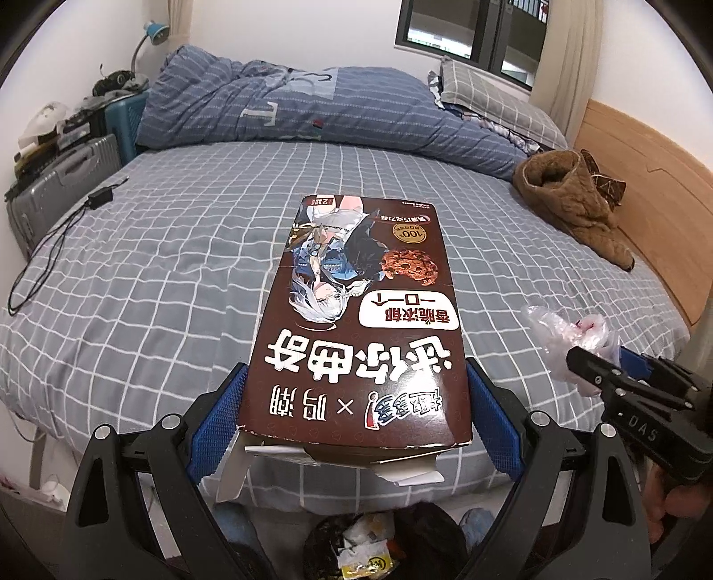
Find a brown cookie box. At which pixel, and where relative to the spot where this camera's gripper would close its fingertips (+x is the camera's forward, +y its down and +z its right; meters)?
(361, 321), offset (-0.015, -0.023, 0.003)

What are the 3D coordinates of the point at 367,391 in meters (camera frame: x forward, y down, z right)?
(0.096, 0.036, 0.005)

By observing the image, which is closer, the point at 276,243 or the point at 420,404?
the point at 420,404

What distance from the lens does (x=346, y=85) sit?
0.732 meters

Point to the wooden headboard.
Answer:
[642,178]

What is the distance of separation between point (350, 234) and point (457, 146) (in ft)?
3.004

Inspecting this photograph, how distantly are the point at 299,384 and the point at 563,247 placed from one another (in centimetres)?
73.8

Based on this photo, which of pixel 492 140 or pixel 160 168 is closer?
pixel 160 168

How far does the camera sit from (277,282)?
0.129m

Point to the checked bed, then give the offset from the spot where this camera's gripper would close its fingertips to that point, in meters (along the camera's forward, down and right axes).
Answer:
[178,267], offset (0.192, -0.070, -0.241)

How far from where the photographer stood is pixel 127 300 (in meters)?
0.260

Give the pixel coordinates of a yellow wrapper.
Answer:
[366, 565]

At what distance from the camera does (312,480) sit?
0.634 ft

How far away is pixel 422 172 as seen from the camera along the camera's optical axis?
76.4 cm

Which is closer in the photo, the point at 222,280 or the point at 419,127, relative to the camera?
the point at 222,280

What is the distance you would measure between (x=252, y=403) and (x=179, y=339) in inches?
8.58

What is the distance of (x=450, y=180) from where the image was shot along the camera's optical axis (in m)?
0.756

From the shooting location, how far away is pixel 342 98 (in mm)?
729

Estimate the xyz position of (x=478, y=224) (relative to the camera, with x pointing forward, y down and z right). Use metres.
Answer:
(0.550, -0.153, 0.275)

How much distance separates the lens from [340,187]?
58.2cm

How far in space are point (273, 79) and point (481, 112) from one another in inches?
31.47
